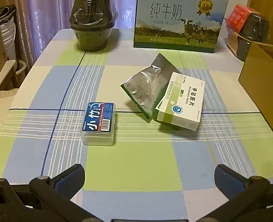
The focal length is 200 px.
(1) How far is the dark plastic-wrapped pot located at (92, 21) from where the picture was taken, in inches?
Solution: 19.2 inches
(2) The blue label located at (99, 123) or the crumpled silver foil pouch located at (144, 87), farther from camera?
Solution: The crumpled silver foil pouch
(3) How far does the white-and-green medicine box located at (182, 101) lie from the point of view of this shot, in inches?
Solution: 13.7 inches
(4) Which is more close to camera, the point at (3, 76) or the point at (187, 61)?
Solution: The point at (187, 61)
